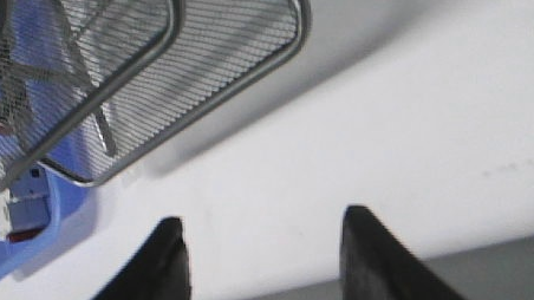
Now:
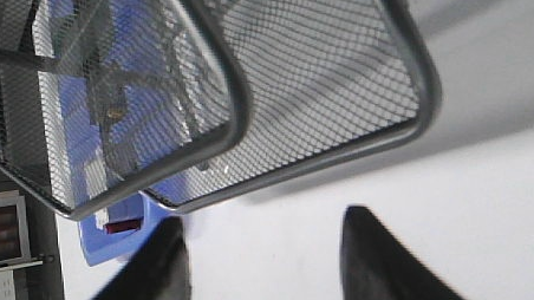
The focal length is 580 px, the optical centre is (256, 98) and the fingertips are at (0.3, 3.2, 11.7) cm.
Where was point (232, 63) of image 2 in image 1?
out of view
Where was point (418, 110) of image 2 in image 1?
[296, 29]
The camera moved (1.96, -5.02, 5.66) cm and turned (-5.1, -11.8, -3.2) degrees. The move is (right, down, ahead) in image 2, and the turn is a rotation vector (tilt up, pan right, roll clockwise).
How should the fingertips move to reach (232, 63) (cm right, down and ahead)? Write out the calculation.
Same point in image 1: out of view, so can't triangulate
Depth ≈ 12.6 cm
Right of the camera = (x - centre x) · depth / focal length = (232 - 256) · 12.6 / 580 = -0.5 cm
Down from the camera = (y - centre y) · depth / focal length = (63 - 98) · 12.6 / 580 = -0.8 cm
From the fingertips = (right, down, depth) - fingertips = (-0.5, -0.8, 12.6) - (0.3, 3.2, 11.7) = (-0.8, -4.0, 0.9) cm
Between the fingers? no
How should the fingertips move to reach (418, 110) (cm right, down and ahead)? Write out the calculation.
Same point in image 1: (296, 29)
Lens distortion: small
Corrected for the turn = (296, 29) rotated by (5.1, 11.8, 3.2) degrees = (427, -22)
Disparity in y = -22 - 110 = -132 px
Pixels from centre = -22 - 98 = -120 px
Depth = (focal length · move down - pixels from centre · move ahead) / disparity = (580 · (-5.02) - (-120) · 5.66) / (-132) = (-2911.6 - (-679.2)) / (-132) = -2232.4 / (-132) = 16.9 cm
Right of the camera = (x - centre x) · depth / focal length = (418 - 256) · 16.9 / 580 = 4.7 cm
Down from the camera = (y - centre y) · depth / focal length = (110 - 98) · 16.9 / 580 = 0.3 cm
From the fingertips = (right, down, depth) - fingertips = (4.7, 0.3, 16.9) - (0.3, 3.2, 11.7) = (4.4, -2.9, 5.2) cm
Between the fingers? no
